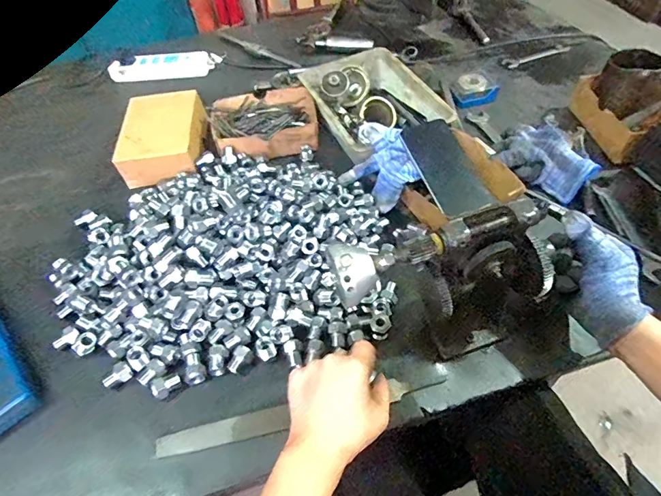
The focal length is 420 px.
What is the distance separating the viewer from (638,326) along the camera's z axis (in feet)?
1.260

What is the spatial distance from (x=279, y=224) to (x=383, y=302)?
0.583 ft

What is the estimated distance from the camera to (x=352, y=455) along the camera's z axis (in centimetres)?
33.7

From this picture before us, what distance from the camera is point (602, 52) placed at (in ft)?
2.725

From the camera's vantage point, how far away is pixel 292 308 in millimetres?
488

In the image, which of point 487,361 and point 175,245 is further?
point 175,245

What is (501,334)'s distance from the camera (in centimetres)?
46.9

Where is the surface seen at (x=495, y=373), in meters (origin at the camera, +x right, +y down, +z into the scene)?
(0.179, 0.136, 0.451)

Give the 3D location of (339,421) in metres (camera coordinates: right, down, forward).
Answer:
(0.007, 0.144, 0.344)

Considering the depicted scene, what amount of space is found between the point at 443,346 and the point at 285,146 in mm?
396

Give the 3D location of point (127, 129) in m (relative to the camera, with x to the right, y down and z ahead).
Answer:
(-0.329, -0.192, 0.672)

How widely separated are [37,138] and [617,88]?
1014 millimetres

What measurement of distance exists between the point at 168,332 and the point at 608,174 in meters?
0.650

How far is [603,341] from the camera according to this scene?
1.361ft

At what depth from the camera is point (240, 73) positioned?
0.889 m

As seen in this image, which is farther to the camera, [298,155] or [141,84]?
[141,84]

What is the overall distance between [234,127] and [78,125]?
0.347 m

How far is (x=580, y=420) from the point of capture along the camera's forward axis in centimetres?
100.4

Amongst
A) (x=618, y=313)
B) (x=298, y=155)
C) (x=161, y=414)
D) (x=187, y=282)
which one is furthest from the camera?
(x=298, y=155)

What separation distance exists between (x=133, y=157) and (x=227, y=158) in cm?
14.1

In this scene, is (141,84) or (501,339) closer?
(501,339)

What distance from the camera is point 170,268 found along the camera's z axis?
489 mm

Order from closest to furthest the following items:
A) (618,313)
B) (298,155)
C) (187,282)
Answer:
(618,313) → (187,282) → (298,155)
